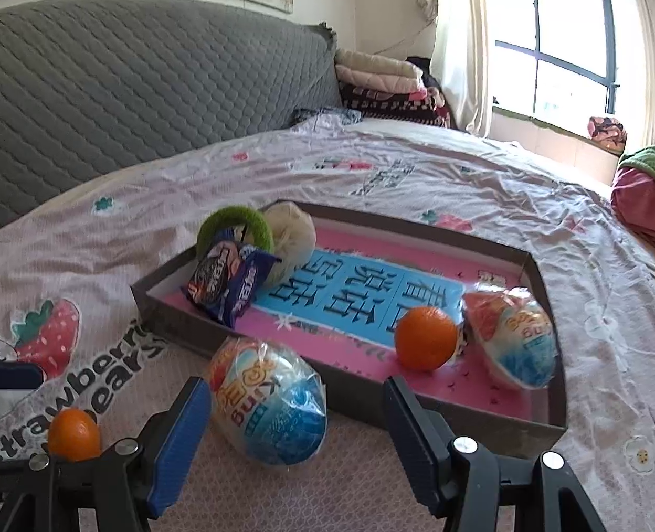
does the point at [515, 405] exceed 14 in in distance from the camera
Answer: No.
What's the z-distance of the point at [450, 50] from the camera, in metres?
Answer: 2.005
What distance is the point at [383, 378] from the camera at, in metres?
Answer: 0.186
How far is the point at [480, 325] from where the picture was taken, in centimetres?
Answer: 17.7
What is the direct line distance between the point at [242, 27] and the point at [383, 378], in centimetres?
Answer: 131.6
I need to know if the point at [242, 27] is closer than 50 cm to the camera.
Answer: No.
